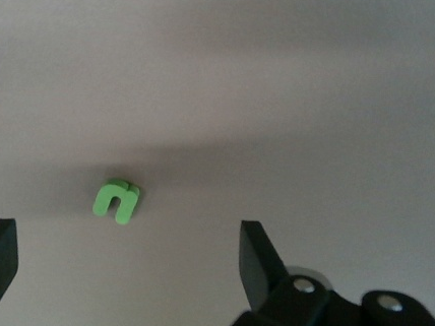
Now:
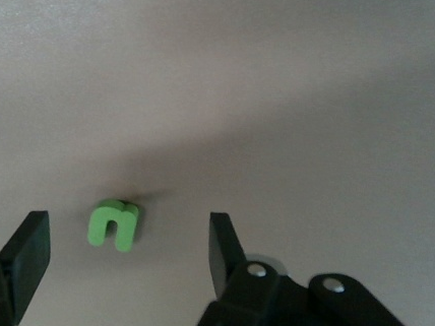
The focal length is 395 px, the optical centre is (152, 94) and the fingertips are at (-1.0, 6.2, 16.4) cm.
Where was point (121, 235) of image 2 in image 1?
[122, 210]
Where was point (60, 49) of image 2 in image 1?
[96, 42]
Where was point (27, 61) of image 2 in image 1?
[66, 48]
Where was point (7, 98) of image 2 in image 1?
[43, 77]
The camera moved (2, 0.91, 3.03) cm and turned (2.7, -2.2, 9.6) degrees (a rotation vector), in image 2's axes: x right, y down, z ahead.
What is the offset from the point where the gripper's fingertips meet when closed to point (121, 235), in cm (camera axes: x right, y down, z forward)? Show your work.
Same point in image 1: (122, 210)
Lens distortion: small
Corrected for the turn = (122, 210) rotated by (-2.7, 2.2, -9.6) degrees = (158, 232)
Disparity in x = 158 - 121 = 37 px
Pixels from centre = 158 - 152 = 6 px
Depth = (focal length * move right - pixels from centre * move ahead) / disparity = (395 * 2 - 6 * 3.03) / 37 = (790 - 18.18) / 37 = 771.82 / 37 = 20.9 cm
Right of the camera = (x - centre x) * depth / focal length = (121 - 152) * 20.9 / 395 = -1.6 cm
Down from the camera = (y - centre y) * depth / focal length = (235 - 94) * 20.9 / 395 = 7.5 cm
From the fingertips = (right, down, depth) - fingertips = (-1.6, 7.5, 20.9) - (-1.0, 6.2, 16.4) = (-0.6, 1.3, 4.5) cm
Between the fingers? no
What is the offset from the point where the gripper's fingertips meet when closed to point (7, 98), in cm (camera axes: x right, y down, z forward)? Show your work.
Same point in image 1: (43, 77)
Lens distortion: small
Corrected for the turn = (43, 77) rotated by (-2.7, 2.2, -9.6) degrees = (59, 113)
Disparity in x = 59 - 7 = 52 px
Pixels from centre = 59 - 152 = -93 px
Depth = (focal length * move right - pixels from centre * move ahead) / disparity = (395 * 2 - (-93) * 3.03) / 52 = (790 - (-281.79)) / 52 = 1071.79 / 52 = 20.6 cm
Right of the camera = (x - centre x) * depth / focal length = (7 - 152) * 20.6 / 395 = -7.6 cm
Down from the camera = (y - centre y) * depth / focal length = (98 - 94) * 20.6 / 395 = 0.2 cm
From the fingertips = (right, down, depth) - fingertips = (-7.6, 0.2, 20.6) - (-1.0, 6.2, 16.4) = (-6.6, -6.0, 4.2) cm
Between the fingers? no
